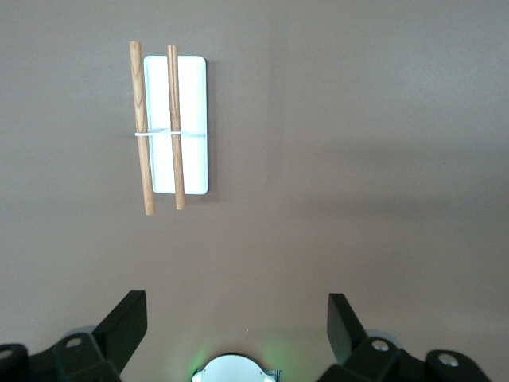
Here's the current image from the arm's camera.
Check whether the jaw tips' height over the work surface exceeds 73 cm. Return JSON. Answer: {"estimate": false}
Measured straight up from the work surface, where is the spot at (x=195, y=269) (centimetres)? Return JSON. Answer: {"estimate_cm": 0.0}
